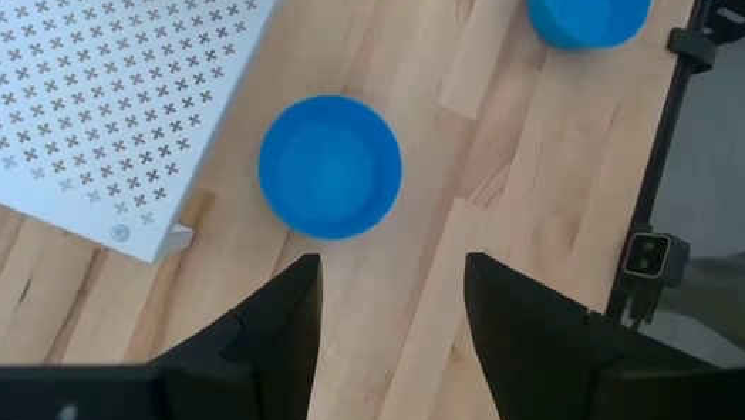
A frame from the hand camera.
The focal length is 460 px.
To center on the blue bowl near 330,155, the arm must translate left.
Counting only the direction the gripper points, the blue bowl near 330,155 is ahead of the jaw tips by 13 inches.
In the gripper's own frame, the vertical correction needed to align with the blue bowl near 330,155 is 2 inches down.
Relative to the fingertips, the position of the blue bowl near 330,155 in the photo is higher.
